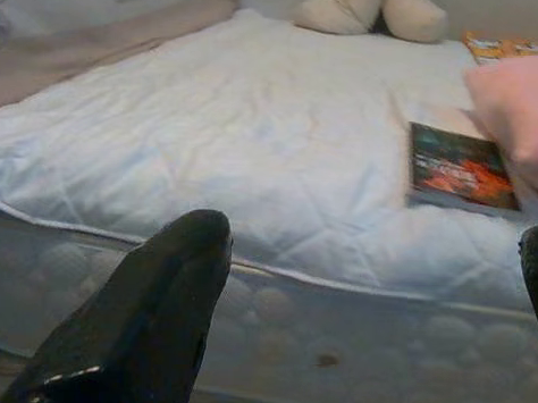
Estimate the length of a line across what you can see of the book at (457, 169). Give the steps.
Actual size ~ 13.6 cm
Edge pixels: (410, 161), (510, 179)
Size in the image = sqrt((510 - 410)**2 + (179 - 161)**2) = 102 px
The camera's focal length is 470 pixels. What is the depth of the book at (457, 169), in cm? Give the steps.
Distance from the camera = focal length * actual size / size in the image = 470 * 13.6 / 102 = 62.7 cm
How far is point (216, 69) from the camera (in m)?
0.920
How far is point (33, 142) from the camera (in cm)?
56.9
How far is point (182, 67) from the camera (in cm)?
90.1
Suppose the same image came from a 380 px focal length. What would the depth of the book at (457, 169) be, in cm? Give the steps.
Distance from the camera = focal length * actual size / size in the image = 380 * 13.6 / 102 = 50.7 cm
